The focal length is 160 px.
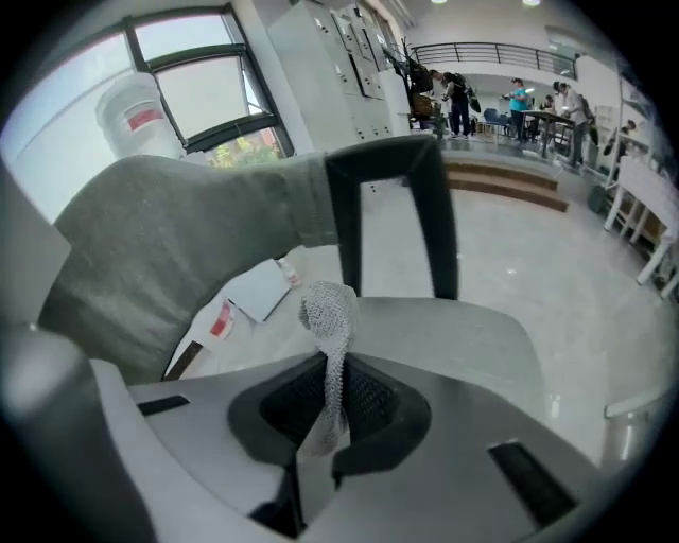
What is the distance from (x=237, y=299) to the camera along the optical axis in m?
0.739

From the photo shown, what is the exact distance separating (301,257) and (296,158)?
0.894m

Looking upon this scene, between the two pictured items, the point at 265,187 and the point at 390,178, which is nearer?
the point at 390,178

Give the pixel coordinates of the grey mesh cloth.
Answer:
(330,315)

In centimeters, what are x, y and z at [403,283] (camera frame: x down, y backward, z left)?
(4.3, -77.4, -34.4)

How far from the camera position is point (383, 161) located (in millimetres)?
124

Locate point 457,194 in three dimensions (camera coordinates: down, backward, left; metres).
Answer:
(-0.751, -1.185, -1.136)

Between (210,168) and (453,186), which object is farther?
(453,186)

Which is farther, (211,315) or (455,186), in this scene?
(455,186)

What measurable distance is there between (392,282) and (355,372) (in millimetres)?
774

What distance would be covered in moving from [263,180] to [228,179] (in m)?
0.049

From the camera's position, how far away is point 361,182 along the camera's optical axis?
15.1 cm

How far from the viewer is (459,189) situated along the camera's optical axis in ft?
4.060

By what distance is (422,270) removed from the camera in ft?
2.587

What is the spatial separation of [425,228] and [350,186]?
9.1 centimetres

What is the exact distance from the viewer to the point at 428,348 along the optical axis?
160 mm

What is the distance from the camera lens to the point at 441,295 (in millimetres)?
203

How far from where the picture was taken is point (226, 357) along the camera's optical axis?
0.716 metres
